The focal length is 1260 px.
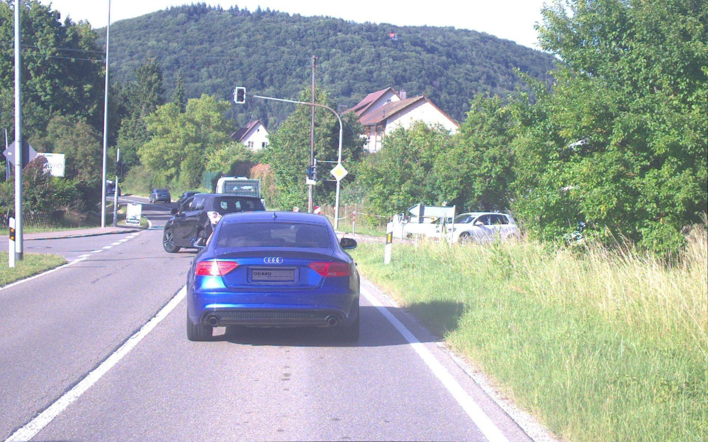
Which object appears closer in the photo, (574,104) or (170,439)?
(170,439)

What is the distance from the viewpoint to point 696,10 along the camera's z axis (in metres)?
22.5

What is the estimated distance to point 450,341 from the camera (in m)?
13.8

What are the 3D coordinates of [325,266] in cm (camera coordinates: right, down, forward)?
(-25, 49, 1238)

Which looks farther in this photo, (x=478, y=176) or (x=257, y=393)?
(x=478, y=176)

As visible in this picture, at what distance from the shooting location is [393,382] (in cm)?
1064

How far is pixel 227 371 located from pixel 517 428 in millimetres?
3435

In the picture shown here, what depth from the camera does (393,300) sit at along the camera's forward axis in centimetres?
1945

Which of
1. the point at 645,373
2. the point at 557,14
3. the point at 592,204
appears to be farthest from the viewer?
the point at 557,14

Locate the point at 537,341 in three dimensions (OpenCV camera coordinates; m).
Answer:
(1.73, 1.16, 11.76)

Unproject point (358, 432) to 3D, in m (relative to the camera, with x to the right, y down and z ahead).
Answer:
(0.04, 1.42, 8.31)

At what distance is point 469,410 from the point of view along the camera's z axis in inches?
361

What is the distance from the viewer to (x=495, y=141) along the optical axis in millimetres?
54817

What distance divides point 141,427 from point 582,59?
55.4ft

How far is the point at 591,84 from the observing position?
2320cm

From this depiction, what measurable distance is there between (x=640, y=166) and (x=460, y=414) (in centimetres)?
1373

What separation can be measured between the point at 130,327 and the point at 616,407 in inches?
301

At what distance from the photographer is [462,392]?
1008 cm

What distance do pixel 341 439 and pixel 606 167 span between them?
50.1 feet

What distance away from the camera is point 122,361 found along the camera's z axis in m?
11.8

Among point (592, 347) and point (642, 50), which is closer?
point (592, 347)

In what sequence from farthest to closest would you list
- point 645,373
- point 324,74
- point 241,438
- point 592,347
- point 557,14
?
point 324,74 > point 557,14 > point 592,347 > point 645,373 > point 241,438

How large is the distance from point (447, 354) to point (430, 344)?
2.52ft
